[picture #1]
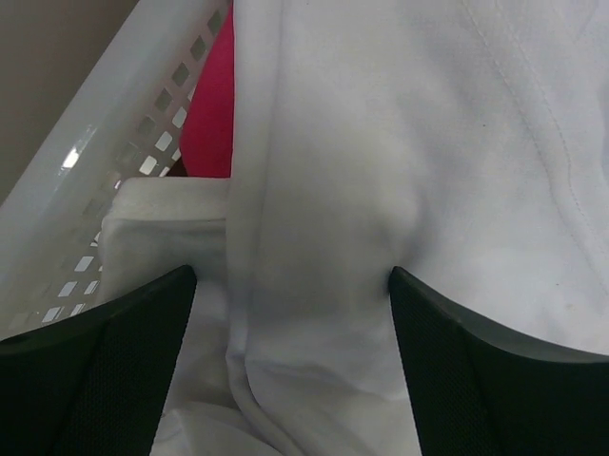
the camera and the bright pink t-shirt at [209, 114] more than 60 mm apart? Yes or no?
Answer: yes
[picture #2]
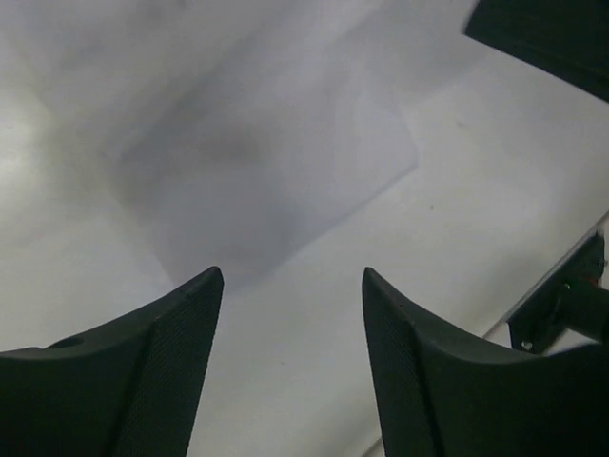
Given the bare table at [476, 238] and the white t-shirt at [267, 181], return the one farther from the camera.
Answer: The bare table is more distant.
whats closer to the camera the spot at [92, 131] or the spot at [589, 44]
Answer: It looks like the spot at [589, 44] is nearer.
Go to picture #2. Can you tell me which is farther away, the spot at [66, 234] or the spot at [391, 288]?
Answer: The spot at [66, 234] is more distant.
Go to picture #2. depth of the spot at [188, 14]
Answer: 188 mm from the camera.
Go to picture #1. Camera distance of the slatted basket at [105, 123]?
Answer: Around 107 mm.
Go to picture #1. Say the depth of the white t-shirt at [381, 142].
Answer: It's roughly 122 mm from the lens.
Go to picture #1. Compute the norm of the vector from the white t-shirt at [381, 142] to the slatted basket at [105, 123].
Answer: I'd say 84 mm.
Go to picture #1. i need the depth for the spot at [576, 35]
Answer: Depth: 116 mm.
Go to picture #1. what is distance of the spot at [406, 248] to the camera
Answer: Roughly 134 mm from the viewpoint.
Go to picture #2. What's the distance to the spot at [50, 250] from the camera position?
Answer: About 186 mm from the camera.
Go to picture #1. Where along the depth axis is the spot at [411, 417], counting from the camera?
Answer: Approximately 162 mm.
